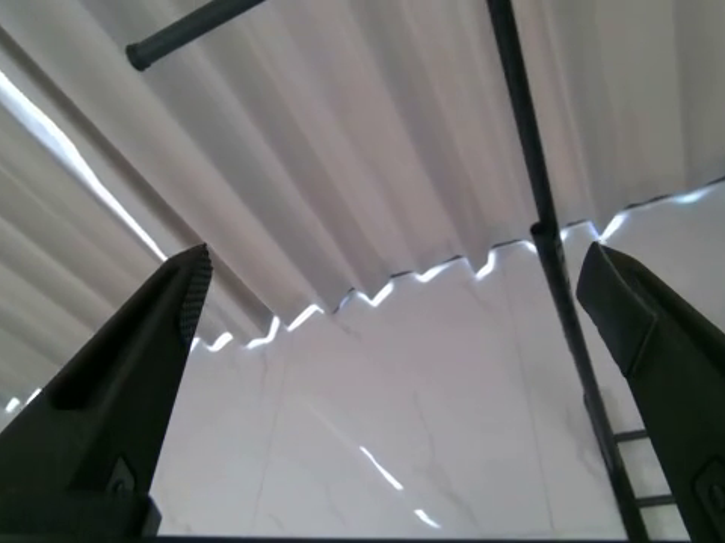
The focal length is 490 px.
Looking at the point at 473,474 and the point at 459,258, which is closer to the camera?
the point at 473,474

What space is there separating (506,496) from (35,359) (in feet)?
6.09

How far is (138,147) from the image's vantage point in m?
1.25

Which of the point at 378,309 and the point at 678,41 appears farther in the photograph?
the point at 378,309

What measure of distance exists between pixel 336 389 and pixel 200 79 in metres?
0.94

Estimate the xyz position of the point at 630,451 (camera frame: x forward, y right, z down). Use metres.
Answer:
(1.067, 0.583, 0.393)

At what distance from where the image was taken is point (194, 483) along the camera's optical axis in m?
1.49

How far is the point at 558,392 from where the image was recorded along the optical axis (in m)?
1.22

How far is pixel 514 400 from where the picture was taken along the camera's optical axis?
1.25m

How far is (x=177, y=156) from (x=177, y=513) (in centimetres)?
104.3

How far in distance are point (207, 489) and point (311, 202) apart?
0.91 metres

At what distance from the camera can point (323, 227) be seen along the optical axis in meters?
1.47

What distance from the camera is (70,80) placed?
1124 mm

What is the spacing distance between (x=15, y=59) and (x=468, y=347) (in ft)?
4.38

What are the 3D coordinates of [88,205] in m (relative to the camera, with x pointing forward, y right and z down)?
(1.391, -0.790, -0.190)

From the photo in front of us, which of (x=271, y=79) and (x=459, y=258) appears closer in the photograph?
(x=271, y=79)

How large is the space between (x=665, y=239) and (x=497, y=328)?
52.3 cm

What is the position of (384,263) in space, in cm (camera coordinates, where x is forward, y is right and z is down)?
(164.9, 7.2, -2.8)

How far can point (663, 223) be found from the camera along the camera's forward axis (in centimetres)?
140.0

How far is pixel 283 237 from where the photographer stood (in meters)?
1.49

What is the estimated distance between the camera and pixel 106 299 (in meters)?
1.69
